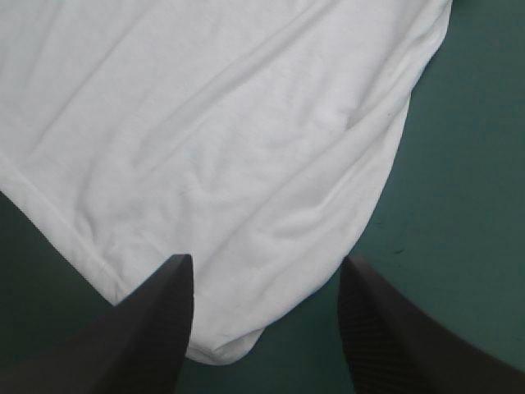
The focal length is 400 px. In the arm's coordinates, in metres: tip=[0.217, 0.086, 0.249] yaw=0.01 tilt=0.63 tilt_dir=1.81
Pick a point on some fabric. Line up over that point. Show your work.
Fabric: at (225, 131)
Where the gripper would land: (300, 282)
Gap right in the image ≈ -0.059 m
Gap up in the image ≈ 0.115 m
Image right, in the arm's axes = (cos(yaw), sin(yaw)) = (cos(0.01), sin(0.01)) = (1.000, 0.010)
Image up, in the arm's axes = (-sin(yaw), cos(yaw)) = (-0.010, 1.000)
Move = gap right · image right + gap up · image up = -0.059 · (1.000, 0.010) + 0.115 · (-0.010, 1.000) = (-0.060, 0.114) m
New position = tip + move = (0.217, 0.086) + (-0.060, 0.114) = (0.157, 0.200) m
Distance to move = √((-0.060)² + 0.114²) = 0.129 m
Lined up before the move (within 0.02 m)? 0.129 ≥ 0.02, so no
